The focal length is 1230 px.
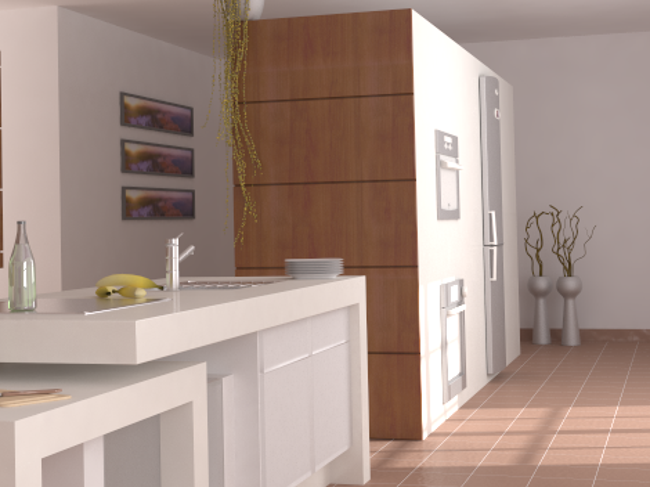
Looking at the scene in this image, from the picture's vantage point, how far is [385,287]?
5.74m

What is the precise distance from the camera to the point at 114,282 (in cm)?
370

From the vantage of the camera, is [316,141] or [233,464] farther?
[316,141]

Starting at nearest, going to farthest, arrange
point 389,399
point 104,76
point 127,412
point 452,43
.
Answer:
point 127,412
point 389,399
point 452,43
point 104,76

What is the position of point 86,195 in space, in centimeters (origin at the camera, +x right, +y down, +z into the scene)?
(-166, -33, 847)

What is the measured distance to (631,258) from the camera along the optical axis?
1002 cm

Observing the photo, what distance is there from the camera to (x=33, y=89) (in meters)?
8.13

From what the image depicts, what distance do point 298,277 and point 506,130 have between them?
449cm

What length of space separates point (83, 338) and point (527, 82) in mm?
7865

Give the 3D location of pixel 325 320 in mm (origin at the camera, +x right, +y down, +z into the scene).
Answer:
(1, 275, 4448)

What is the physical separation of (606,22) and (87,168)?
4.11 metres

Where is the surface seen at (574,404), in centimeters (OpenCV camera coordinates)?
(134, 87, 673)

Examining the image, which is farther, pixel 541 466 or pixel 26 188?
pixel 26 188

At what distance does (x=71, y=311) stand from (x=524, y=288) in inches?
298

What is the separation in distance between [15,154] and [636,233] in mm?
4971

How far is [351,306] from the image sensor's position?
4778 mm

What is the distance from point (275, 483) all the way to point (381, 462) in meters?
1.40

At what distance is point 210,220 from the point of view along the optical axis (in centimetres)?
1075

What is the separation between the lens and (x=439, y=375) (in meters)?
6.14

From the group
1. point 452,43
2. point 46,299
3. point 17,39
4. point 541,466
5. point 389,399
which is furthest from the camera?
point 17,39

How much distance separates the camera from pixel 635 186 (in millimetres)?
10000

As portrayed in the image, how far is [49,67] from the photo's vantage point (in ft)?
26.6

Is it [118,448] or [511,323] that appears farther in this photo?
[511,323]
